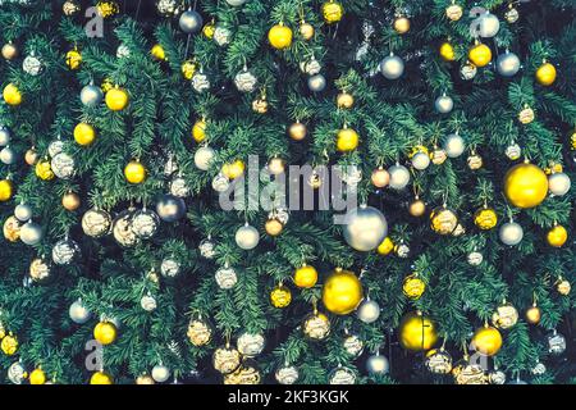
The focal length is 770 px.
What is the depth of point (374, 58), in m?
2.798
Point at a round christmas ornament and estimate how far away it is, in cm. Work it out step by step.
Pixel: (525, 186)
Edges: (520, 164), (531, 206)
Size in pixels = √((531 - 520)² + (206 - 164)²) = 43 px
Real size ≈ 14.8 cm
Distance from the camera = focal length × real size / size in pixels = 770 × 14.8 / 43 = 265.0 cm
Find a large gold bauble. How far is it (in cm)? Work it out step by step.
Pixel: (342, 292)
Edges: (338, 314), (346, 270)
Size in pixels = √((346 - 338)² + (314 - 270)²) = 45 px
Real size ≈ 15.0 cm
Distance from the camera = focal length × real size / size in pixels = 770 × 15.0 / 45 = 256.7 cm
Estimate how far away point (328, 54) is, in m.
2.823
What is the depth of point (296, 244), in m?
2.653
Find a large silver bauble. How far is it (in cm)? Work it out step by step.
Pixel: (365, 228)
Edges: (355, 249), (374, 208)
Size in pixels = √((374 - 355)² + (249 - 208)²) = 45 px
Real size ≈ 15.2 cm
Distance from the camera = focal length × real size / size in pixels = 770 × 15.2 / 45 = 260.1 cm
